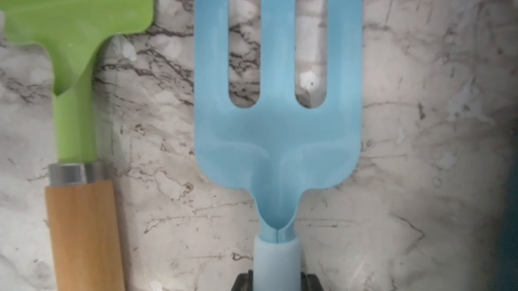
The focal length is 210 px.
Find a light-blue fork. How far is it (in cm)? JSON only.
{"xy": [278, 132], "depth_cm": 8.6}
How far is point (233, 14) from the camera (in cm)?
9.1
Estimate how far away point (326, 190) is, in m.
0.10
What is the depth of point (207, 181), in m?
0.10
